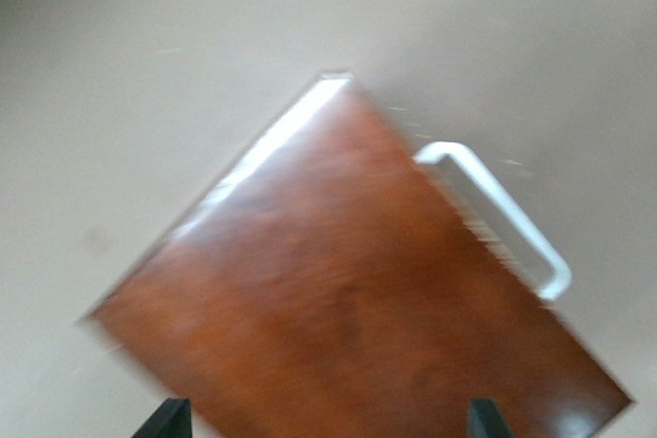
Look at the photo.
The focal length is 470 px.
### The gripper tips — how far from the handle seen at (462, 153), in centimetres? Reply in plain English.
26.9 cm from the fingertips.

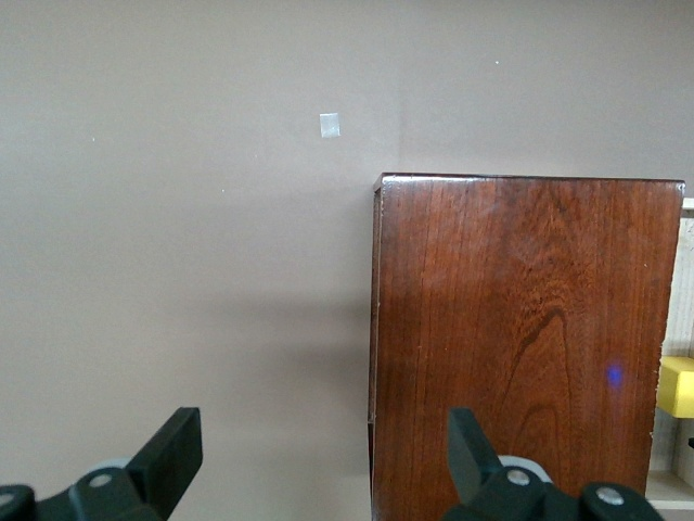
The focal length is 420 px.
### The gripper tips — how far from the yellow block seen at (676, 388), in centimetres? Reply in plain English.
43.3 cm from the fingertips.

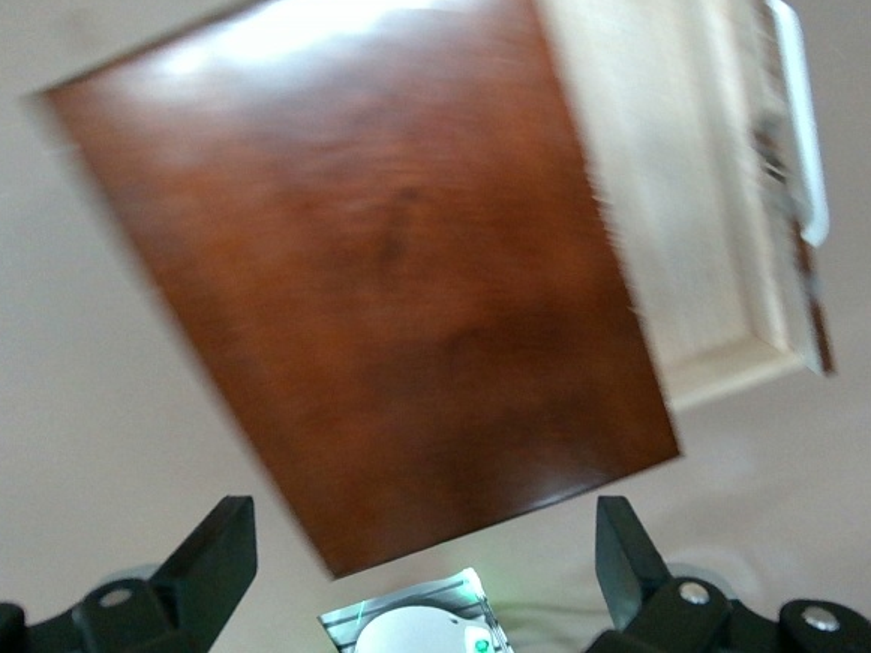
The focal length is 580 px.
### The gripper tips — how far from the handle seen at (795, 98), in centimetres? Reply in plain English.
31.5 cm from the fingertips.

